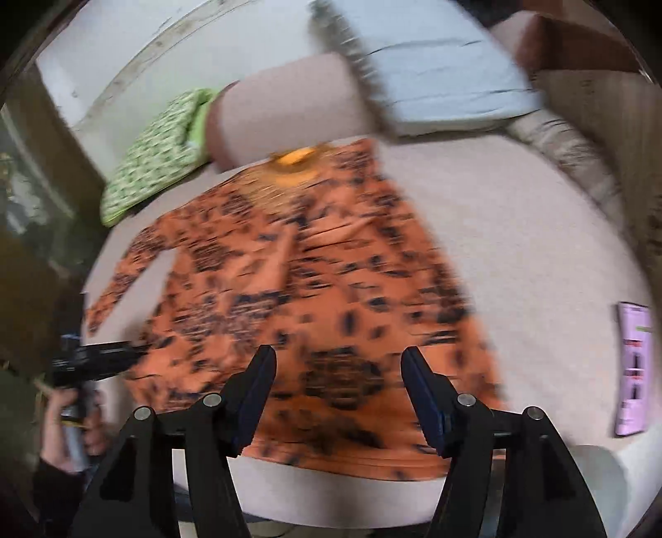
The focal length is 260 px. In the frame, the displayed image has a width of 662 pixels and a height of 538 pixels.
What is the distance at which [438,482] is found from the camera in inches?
5.75

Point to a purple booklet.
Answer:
(633, 368)

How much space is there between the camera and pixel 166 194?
2.013ft

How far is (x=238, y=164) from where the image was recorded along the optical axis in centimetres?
59.3

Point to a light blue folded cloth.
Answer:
(447, 75)

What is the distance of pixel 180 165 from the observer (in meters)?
0.54

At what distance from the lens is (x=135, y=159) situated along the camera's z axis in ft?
1.75

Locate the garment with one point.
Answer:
[315, 298]

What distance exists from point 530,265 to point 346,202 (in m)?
0.24

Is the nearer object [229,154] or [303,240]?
[303,240]

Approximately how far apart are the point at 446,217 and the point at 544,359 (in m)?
0.21

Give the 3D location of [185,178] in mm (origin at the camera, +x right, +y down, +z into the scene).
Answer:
(-447, -310, 629)

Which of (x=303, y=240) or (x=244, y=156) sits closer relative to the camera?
(x=303, y=240)

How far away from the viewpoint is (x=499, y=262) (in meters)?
0.23

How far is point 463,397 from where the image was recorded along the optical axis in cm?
7.3

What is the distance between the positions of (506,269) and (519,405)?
140 mm

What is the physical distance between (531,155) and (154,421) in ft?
1.75

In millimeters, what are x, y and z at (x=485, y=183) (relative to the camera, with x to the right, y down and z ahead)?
(220, -141, 301)

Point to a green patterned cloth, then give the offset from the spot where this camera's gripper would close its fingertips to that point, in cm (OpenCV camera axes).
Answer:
(153, 162), offset (-51.2, -37.6, 39.8)

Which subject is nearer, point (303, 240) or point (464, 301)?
point (464, 301)

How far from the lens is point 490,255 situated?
24.0cm
